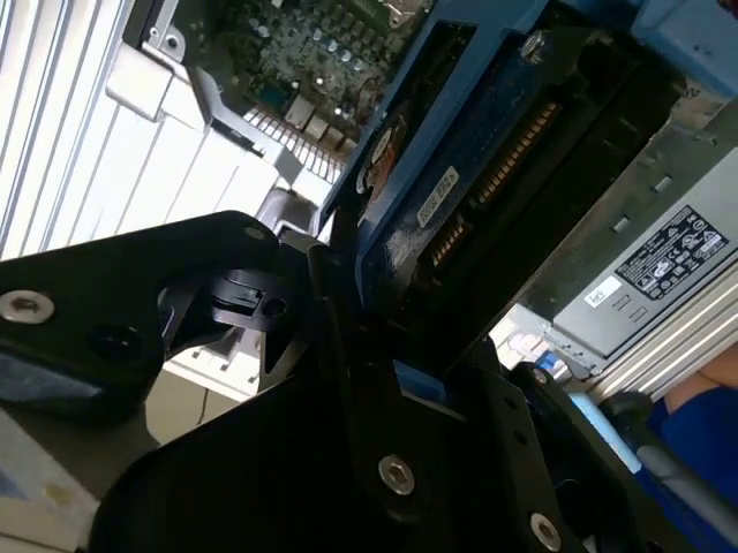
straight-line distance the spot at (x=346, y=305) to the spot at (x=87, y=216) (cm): 49.4
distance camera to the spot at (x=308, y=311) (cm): 9.7
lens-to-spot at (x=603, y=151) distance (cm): 8.3
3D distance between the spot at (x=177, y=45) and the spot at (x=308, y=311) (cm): 22.8
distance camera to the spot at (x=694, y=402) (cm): 73.5
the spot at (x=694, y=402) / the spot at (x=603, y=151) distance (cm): 84.4
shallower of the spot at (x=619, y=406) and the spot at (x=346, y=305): spot at (x=346, y=305)
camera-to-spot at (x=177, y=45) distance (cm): 25.2
